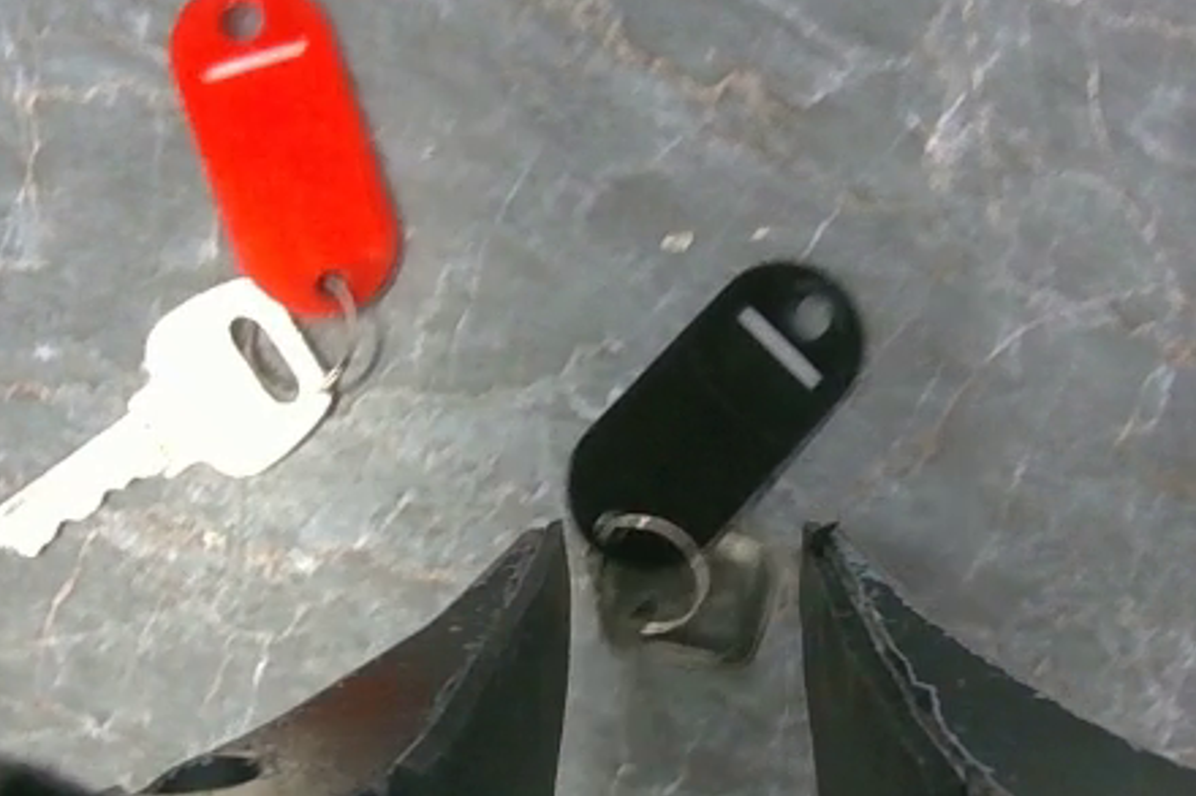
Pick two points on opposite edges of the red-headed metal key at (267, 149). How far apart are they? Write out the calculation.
True size ≈ 2.3 cm
Opposite edges: (208, 169), (362, 118)
Size in the image = √((362 - 208)² + (169 - 118)²) = 162 px
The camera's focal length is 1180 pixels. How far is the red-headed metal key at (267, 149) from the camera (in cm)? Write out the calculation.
Depth = focal length · true size / size in the image = 1180 · 2.3 / 162 = 16.8 cm
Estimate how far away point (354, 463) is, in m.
0.165
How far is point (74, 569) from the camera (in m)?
0.166
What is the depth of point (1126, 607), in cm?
16.2
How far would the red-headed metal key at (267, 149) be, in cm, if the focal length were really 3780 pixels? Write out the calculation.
Depth = focal length · true size / size in the image = 3780 · 2.3 / 162 = 53.7 cm
